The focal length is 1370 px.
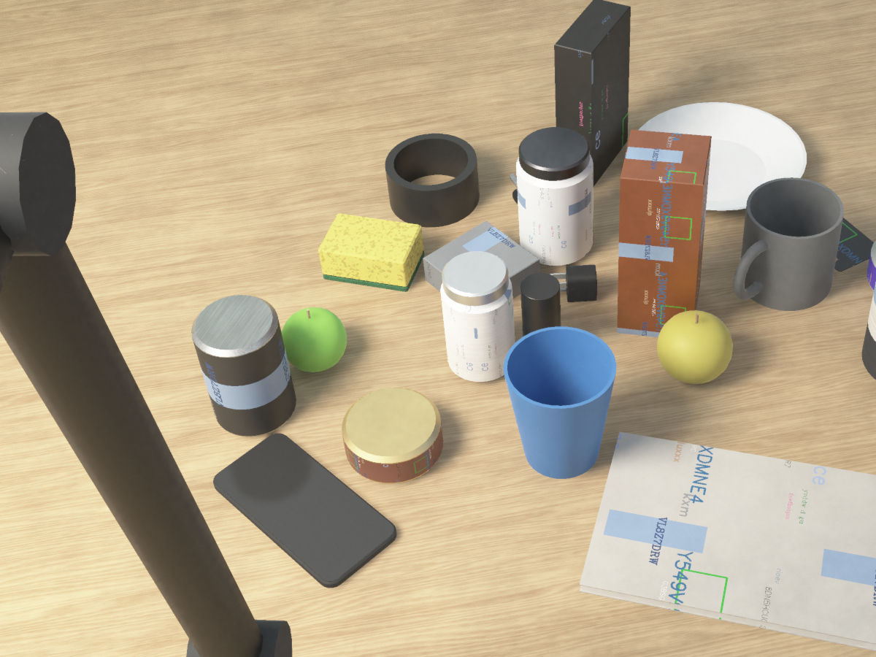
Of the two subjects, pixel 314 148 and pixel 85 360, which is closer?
pixel 85 360

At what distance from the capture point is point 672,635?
103.5 cm

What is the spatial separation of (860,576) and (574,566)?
0.718 ft

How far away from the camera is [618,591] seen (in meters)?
1.054

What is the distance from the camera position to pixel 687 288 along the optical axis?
120.4 centimetres

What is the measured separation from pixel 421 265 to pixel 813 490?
0.447 meters

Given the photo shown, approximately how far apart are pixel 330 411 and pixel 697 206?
1.208ft

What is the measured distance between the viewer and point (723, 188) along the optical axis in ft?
4.563

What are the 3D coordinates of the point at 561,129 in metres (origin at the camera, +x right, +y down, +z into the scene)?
(0.117, -0.187, 1.288)

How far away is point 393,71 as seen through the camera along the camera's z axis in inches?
62.68

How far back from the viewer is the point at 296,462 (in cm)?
117.4

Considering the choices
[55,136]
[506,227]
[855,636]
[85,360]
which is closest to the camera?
[55,136]

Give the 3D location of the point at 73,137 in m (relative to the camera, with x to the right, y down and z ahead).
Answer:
(-0.413, -0.216, 1.549)

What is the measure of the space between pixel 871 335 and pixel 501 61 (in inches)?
23.46

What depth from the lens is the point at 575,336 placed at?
3.701ft

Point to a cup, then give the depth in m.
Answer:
(561, 381), 1.161 m

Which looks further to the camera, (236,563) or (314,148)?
(314,148)

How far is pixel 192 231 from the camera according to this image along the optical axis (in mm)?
1415
